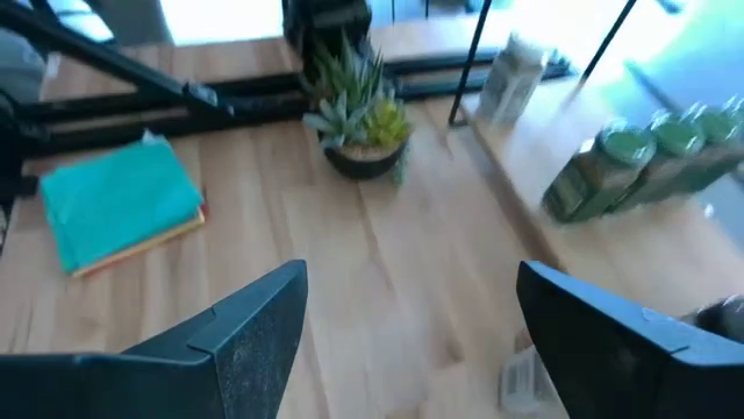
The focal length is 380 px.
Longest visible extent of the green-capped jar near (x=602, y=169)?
10.6 centimetres
